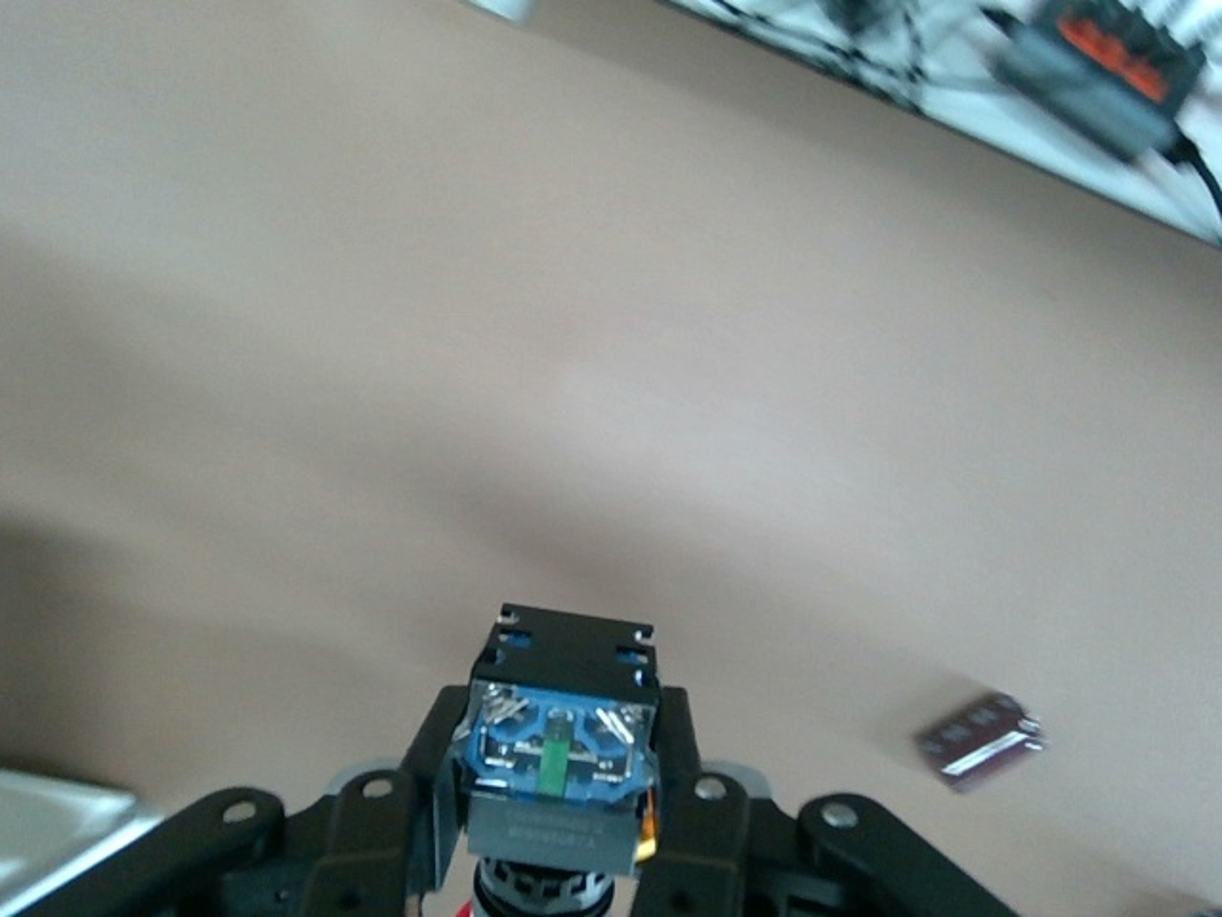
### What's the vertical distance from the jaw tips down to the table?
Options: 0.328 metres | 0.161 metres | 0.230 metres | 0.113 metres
0.230 metres

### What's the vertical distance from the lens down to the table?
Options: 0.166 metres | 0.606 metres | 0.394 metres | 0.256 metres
0.394 metres

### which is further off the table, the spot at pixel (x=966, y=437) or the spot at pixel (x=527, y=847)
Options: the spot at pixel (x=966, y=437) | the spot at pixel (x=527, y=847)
the spot at pixel (x=527, y=847)

